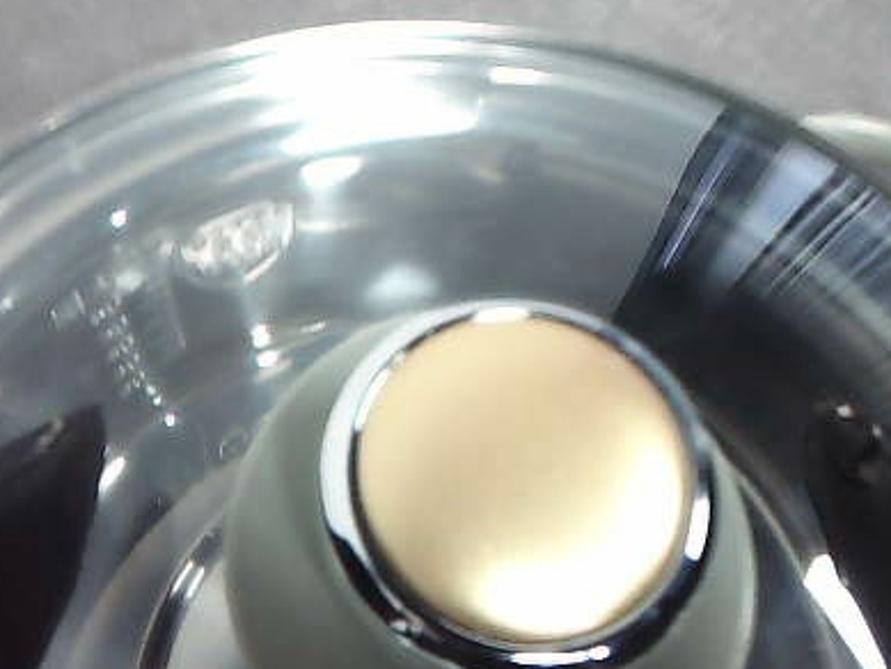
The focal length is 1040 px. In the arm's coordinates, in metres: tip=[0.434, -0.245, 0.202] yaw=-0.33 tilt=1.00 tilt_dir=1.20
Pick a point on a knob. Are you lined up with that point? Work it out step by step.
Knob: at (521, 486)
Going straight down, the gripper lands at: (458, 433)
Offset right in the image ≈ 0.007 m
Offset up in the image ≈ -0.009 m
Image right, in the arm's axes = (cos(yaw), sin(yaw)) = (cos(-0.33), sin(-0.33)) = (0.946, -0.324)
Image up, in the arm's axes = (-sin(yaw), cos(yaw)) = (0.324, 0.946)
Move = offset right · image right + offset up · image up = 0.007 · (0.946, -0.324) + (-0.009) · (0.324, 0.946) = (0.004, -0.011) m
Goal = tip + move = (0.434, -0.245) + (0.004, -0.011) = (0.438, -0.256) m
Length of the move = √(0.004² + (-0.011)²) = 0.012 m
Lined up (within 0.02 m)? 0.012 < 0.02, so yes
